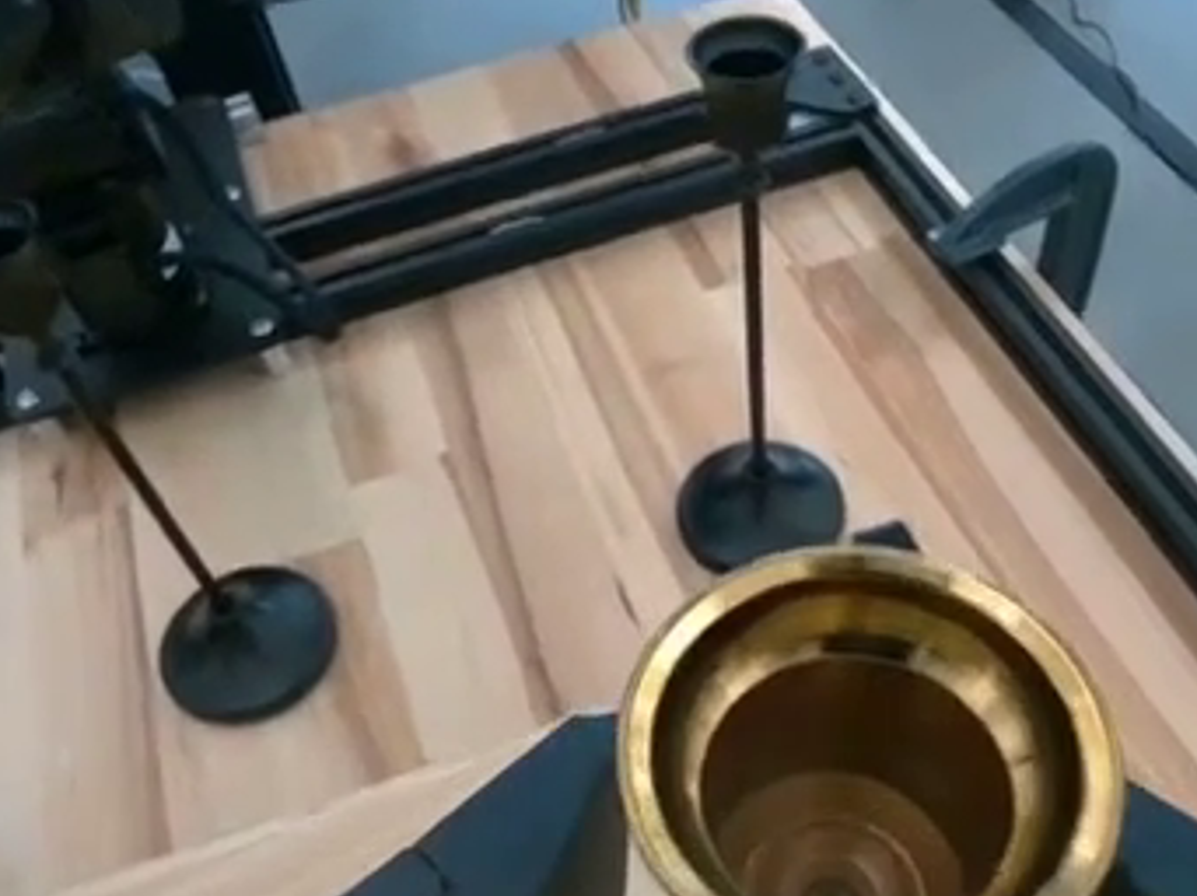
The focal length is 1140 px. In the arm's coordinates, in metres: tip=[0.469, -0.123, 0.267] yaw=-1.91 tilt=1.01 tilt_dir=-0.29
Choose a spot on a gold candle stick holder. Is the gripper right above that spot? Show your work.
Gold candle stick holder: pixel (862, 778)
Where the gripper would land: (801, 746)
Error right in the image ≈ 0.004 m
Error up in the image ≈ -0.011 m
Image right, in the arm's axes = (cos(yaw), sin(yaw)) = (cos(-1.91), sin(-1.91)) = (-0.333, -0.943)
Image up, in the arm's axes = (-sin(yaw), cos(yaw)) = (0.943, -0.333)
Move = error right * image right + error up * image up = 0.004 * (-0.333, -0.943) + (-0.011) * (0.943, -0.333) = (-0.012, 0.000) m
Goal = tip + move = (0.469, -0.123) + (-0.012, 0.000) = (0.457, -0.123) m
Distance to move = sqrt((-0.012)^2 + 0.000^2) = 0.012 m
Lined up (within 0.02 m)? 0.012 < 0.02, so yes
